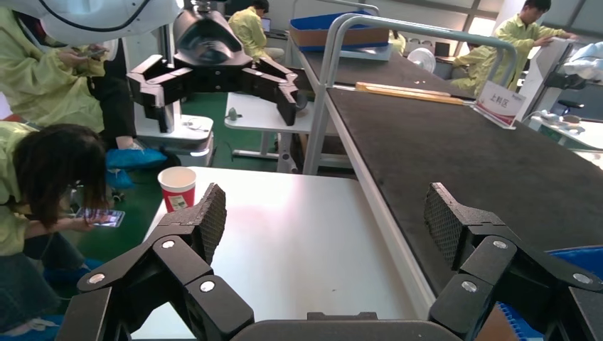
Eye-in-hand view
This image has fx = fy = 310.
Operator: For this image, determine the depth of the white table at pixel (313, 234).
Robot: About 83.2 cm from the camera.
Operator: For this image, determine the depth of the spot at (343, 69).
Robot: About 158.0 cm from the camera.
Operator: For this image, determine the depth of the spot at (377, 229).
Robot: About 87.5 cm from the camera.
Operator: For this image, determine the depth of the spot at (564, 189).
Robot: About 72.3 cm from the camera.
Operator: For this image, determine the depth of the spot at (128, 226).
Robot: About 215.9 cm from the camera.
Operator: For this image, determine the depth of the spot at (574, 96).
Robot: About 426.8 cm from the camera.
